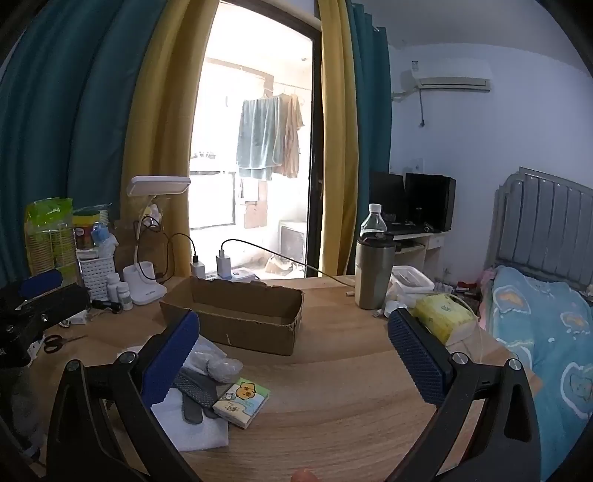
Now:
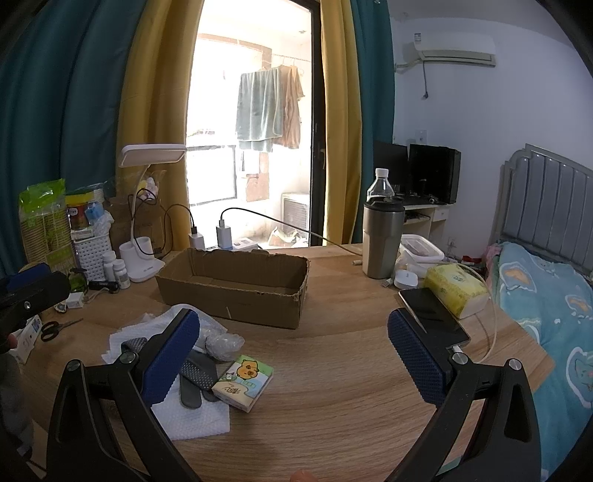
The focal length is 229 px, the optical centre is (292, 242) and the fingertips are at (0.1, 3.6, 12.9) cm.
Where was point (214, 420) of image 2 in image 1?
[214, 434]
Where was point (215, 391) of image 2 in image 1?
[215, 409]
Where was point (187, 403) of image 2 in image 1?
[190, 419]
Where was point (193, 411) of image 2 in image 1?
[196, 426]
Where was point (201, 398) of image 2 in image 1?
[202, 415]
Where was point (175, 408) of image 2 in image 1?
[179, 423]
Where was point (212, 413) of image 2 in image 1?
[212, 429]
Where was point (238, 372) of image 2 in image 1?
[237, 393]
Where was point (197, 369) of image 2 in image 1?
[199, 389]
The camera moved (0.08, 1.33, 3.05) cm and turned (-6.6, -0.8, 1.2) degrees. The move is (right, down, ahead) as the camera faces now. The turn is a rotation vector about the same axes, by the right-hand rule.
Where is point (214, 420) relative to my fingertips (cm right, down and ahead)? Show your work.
Match in image 1: (214, 434)
Lens distortion: too large to triangulate
Depth by eye ≈ 17.8 cm
Right of the camera ≈ -8.4 cm
Down from the camera ≈ 18.9 cm
Offset = (right, down, depth) - fingertips = (-8.4, 18.9, 17.8) - (0.1, 3.6, 12.9) = (-8.5, 15.3, 4.9) cm
Would the fingertips close on that exact spot? no
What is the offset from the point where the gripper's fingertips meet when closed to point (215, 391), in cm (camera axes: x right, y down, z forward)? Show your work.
Match in image 1: (215, 409)
Lens distortion: too large to triangulate
Depth by eye ≈ 20.1 cm
Right of the camera ≈ -8.5 cm
Down from the camera ≈ 16.3 cm
Offset = (right, down, depth) - fingertips = (-8.5, 16.3, 20.1) - (0.1, 3.6, 12.9) = (-8.6, 12.7, 7.2) cm
Would the fingertips close on that exact spot? no
